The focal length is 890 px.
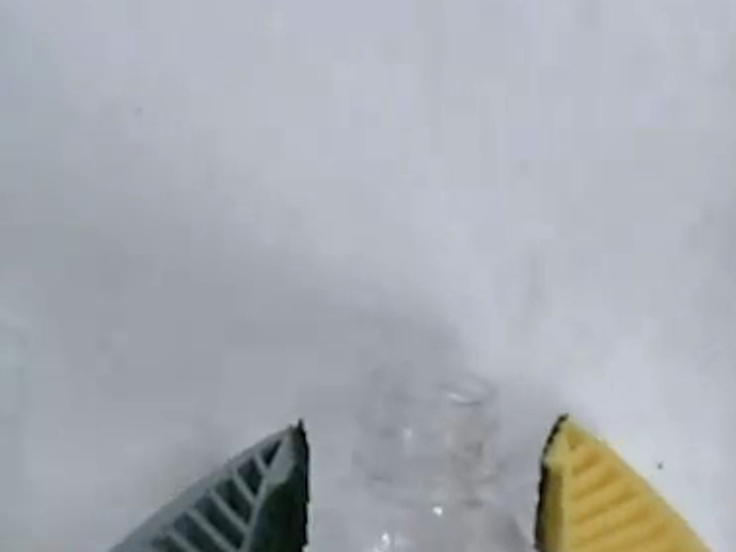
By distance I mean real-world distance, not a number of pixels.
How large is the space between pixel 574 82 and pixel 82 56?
71 mm

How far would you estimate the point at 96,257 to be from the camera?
13.6 centimetres

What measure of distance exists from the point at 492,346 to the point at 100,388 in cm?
6.1

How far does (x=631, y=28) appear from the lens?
0.417ft

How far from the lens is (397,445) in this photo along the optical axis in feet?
0.46

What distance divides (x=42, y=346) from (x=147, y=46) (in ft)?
0.16

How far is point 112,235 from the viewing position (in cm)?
13.5

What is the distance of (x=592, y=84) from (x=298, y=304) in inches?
2.10

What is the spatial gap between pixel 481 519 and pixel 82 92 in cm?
8.9

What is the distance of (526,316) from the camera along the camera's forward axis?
0.443 feet

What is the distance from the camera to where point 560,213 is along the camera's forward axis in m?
0.13

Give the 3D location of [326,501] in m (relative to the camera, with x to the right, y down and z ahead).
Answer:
(-0.007, 0.036, 0.141)

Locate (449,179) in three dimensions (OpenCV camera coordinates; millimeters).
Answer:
(12, -14, 132)

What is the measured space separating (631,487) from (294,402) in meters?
0.05

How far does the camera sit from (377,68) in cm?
13.0

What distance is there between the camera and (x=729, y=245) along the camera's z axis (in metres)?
0.13

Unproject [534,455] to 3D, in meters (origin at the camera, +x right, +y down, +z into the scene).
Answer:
(0.026, 0.028, 0.139)

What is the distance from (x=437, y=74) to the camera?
0.13 metres
